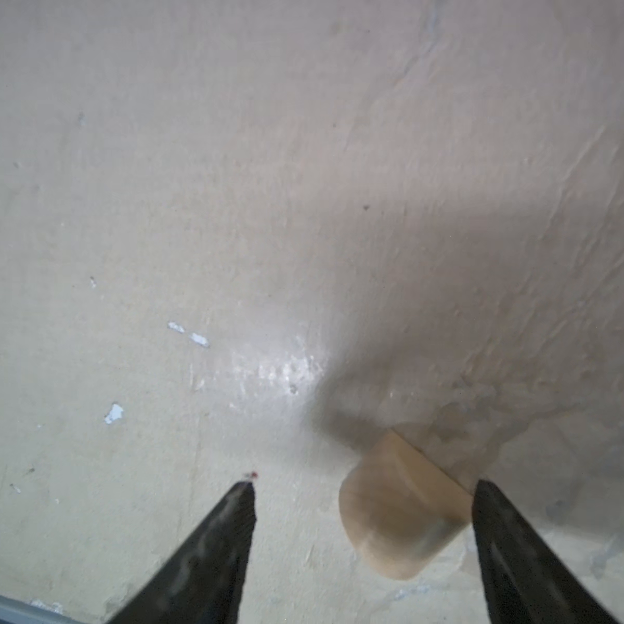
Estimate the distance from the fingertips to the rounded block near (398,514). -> Estimated at 0.013 metres.
